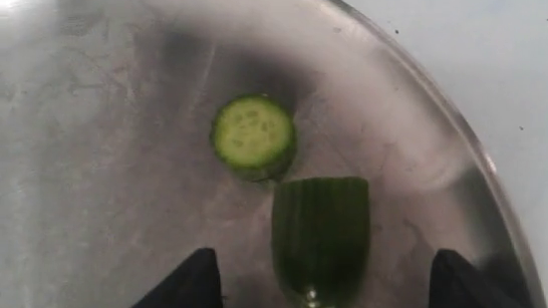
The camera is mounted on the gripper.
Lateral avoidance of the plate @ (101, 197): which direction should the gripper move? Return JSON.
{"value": "right"}
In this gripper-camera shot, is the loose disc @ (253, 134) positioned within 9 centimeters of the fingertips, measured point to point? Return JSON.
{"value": true}
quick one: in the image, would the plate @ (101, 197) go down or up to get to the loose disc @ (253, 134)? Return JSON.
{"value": "up"}
